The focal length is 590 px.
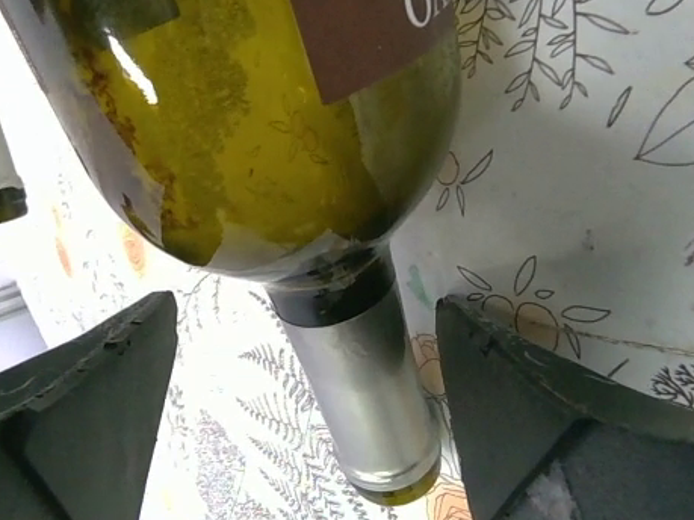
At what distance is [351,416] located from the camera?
0.14m

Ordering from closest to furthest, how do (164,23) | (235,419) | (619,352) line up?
(164,23) → (619,352) → (235,419)

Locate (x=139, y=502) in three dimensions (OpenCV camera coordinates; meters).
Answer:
(-0.043, 0.050, 0.121)

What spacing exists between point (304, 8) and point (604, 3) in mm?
56

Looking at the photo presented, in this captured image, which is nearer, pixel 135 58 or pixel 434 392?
pixel 135 58

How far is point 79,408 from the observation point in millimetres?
86

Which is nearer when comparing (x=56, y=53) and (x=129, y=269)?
(x=56, y=53)

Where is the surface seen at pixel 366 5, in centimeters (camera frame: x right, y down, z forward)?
(0.3, -3.6, 8.1)

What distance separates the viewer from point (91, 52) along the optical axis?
7.8 centimetres

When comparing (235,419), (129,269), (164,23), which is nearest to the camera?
(164,23)

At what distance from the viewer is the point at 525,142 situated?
0.12 m

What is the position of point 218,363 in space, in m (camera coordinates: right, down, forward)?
(-0.063, 0.050, 0.288)

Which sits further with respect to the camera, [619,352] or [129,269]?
[129,269]

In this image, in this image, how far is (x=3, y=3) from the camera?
0.08 m

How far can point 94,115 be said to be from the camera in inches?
3.35

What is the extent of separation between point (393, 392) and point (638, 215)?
0.07 meters

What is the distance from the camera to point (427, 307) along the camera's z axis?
161 mm

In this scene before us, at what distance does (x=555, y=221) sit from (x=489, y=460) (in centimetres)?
4.9

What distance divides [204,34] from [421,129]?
37 millimetres

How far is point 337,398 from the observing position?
0.14 m

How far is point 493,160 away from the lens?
129 mm

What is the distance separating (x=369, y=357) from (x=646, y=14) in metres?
0.08

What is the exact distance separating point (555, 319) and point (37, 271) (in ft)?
1.91
